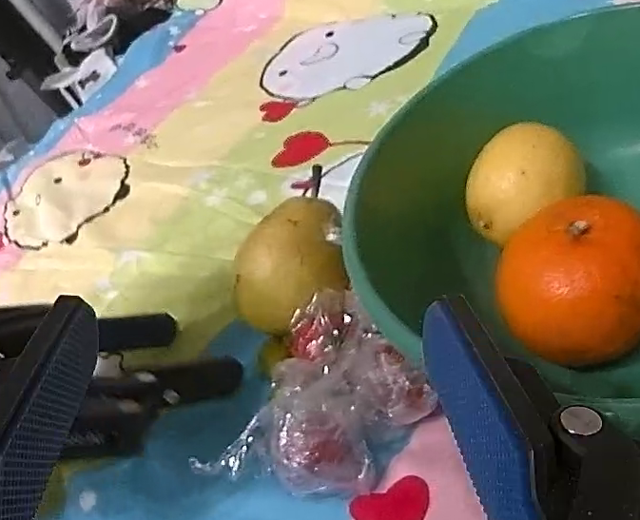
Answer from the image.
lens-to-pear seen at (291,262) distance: 9.8 inches
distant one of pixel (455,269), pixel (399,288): pixel (455,269)
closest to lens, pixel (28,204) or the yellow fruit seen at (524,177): the yellow fruit seen at (524,177)
